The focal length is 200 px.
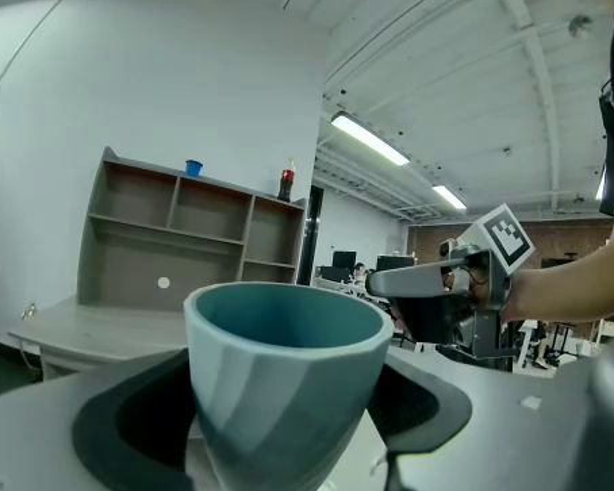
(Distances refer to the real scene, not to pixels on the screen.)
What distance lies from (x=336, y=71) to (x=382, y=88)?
51.5 cm

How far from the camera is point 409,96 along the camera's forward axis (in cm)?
184.0

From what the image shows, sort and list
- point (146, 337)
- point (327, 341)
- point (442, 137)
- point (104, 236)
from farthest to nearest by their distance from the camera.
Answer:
point (442, 137) > point (104, 236) > point (146, 337) > point (327, 341)

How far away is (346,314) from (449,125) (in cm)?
303.7

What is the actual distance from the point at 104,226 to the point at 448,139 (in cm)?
351.3

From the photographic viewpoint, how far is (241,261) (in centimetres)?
79.9

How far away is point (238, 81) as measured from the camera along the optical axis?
908 mm

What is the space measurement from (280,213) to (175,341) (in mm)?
744

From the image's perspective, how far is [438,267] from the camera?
19.4 centimetres

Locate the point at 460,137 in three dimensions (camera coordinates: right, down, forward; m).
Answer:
(2.036, -1.413, 2.227)

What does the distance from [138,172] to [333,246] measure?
4.01 metres

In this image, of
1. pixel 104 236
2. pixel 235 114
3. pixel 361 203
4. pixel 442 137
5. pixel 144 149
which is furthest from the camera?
pixel 361 203

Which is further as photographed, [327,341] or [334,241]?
[334,241]

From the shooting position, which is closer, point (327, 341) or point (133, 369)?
point (133, 369)

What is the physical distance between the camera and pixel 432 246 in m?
5.05

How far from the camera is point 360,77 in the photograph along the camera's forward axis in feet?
5.68

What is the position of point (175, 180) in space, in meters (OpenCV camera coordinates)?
(-0.528, -0.271, 0.709)

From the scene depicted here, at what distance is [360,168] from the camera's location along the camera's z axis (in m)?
3.48

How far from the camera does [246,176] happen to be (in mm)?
939

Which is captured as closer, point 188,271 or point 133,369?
point 133,369

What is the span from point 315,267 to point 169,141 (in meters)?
3.66

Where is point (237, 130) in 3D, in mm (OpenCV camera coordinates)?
(-336, -582, 912)

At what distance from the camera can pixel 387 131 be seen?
8.279 ft
